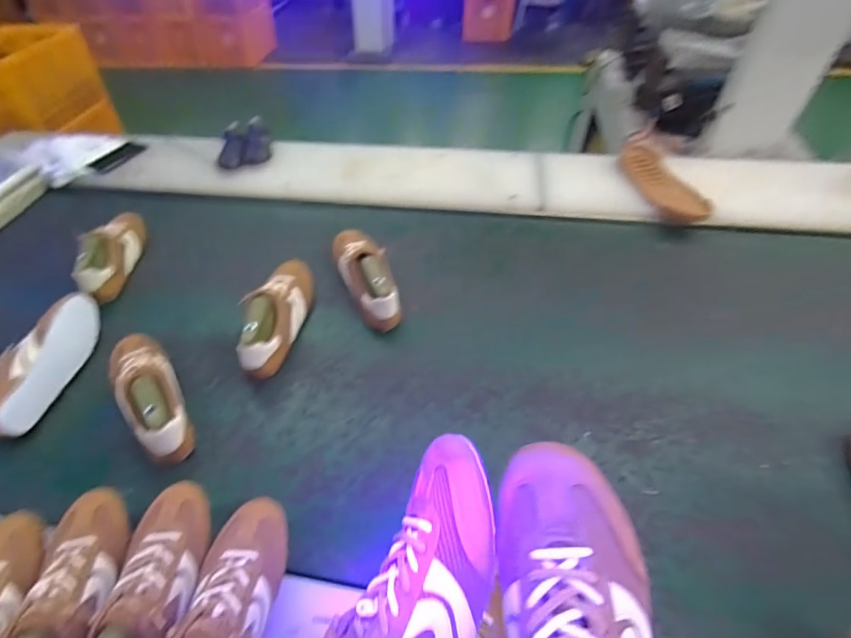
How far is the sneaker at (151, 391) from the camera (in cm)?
75.0
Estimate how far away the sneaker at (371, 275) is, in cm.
91.7
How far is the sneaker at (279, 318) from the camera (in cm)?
85.7
